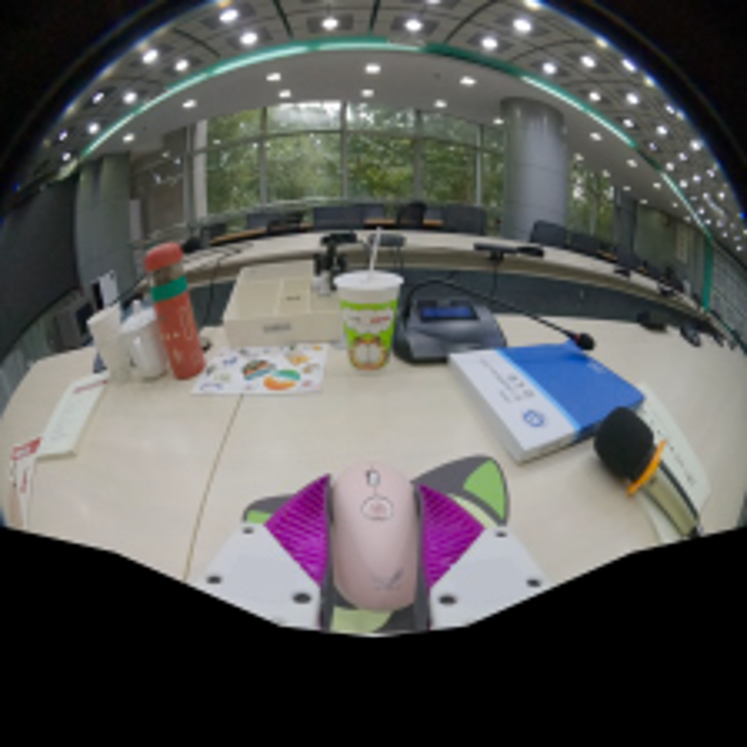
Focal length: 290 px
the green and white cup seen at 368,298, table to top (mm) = 133
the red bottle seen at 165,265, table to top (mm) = 209
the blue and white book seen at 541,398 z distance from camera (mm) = 332
